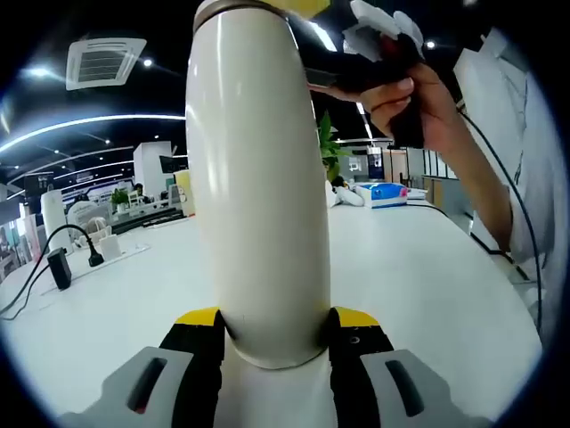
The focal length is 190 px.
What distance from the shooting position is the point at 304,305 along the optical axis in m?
0.08

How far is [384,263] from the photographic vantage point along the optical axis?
17.2cm

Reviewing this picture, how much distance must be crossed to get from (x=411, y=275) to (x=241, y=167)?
168 mm

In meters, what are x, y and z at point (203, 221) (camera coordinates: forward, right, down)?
(0.077, -0.037, 0.002)

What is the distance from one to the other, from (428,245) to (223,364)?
0.25 metres

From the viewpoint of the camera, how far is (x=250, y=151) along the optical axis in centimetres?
6.5

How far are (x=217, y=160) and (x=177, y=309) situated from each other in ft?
0.47

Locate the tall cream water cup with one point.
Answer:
(258, 187)

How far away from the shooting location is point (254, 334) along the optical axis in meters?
0.08

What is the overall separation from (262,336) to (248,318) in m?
0.01

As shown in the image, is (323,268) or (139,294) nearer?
(323,268)

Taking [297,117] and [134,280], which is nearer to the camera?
[297,117]

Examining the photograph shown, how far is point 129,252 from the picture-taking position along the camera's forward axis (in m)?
0.29

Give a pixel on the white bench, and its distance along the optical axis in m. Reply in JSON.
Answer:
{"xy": [427, 267], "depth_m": 0.142}

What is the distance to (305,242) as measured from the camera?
7.6 centimetres

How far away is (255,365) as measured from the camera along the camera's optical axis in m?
0.08

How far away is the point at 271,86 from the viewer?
0.06m

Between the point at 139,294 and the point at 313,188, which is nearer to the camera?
the point at 313,188

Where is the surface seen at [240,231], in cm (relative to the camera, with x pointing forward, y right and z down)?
(7.0, -1.8, 0.5)
